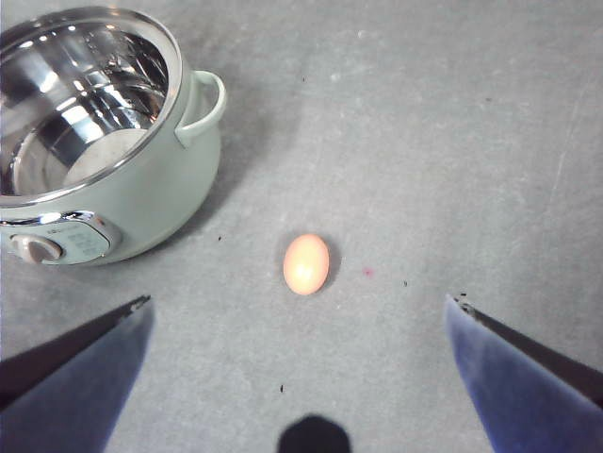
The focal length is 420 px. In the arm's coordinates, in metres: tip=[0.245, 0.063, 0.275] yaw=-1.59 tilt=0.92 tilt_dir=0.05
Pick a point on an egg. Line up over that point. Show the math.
Egg: at (306, 263)
Where the gripper would land: (331, 417)
Error right in the image: about -0.019 m
Error up in the image: about 0.122 m
Image right, in the arm's axes = (cos(yaw), sin(yaw)) = (cos(-1.59), sin(-1.59)) = (-0.019, -1.000)
Image up, in the arm's axes = (-sin(yaw), cos(yaw)) = (1.000, -0.019)
Move = error right * image right + error up * image up = -0.019 * (-0.019, -1.000) + 0.122 * (1.000, -0.019) = (0.122, 0.017) m
Goal = tip + move = (0.245, 0.063) + (0.122, 0.017) = (0.367, 0.080) m
Length of the move = sqrt(0.122^2 + 0.017^2) = 0.123 m
Already lined up (within 0.02 m)? 0.123 >= 0.02, so no
